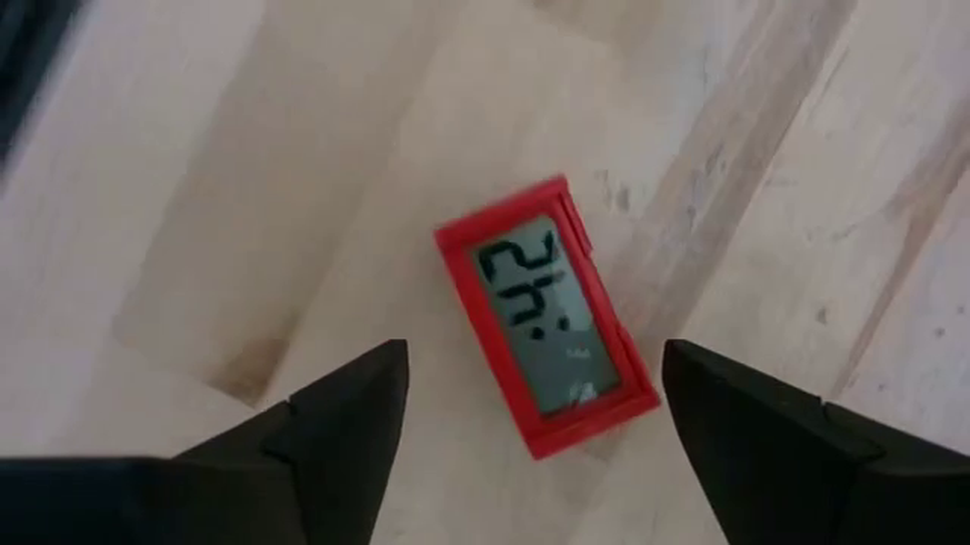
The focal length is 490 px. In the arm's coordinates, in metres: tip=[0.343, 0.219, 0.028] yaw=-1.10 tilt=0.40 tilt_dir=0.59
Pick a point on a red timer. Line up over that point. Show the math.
Red timer: pixel (553, 338)
Going straight down, the gripper lands at: (533, 352)
Gap right in the image ≈ 0.005 m
Gap up in the image ≈ 0.003 m
Image right, in the arm's axes = (cos(yaw), sin(yaw)) = (cos(-1.10), sin(-1.10)) = (0.454, -0.891)
Image up, in the arm's axes = (-sin(yaw), cos(yaw)) = (0.891, 0.454)
Move = gap right * image right + gap up * image up = 0.005 * (0.454, -0.891) + 0.003 * (0.891, 0.454) = (0.005, -0.003) m
Goal = tip + move = (0.343, 0.219) + (0.005, -0.003) = (0.348, 0.216) m
Distance to move = sqrt(0.005^2 + (-0.003)^2) = 0.006 m
Lined up before moving (within 0.02 m)? 0.006 < 0.02, so yes
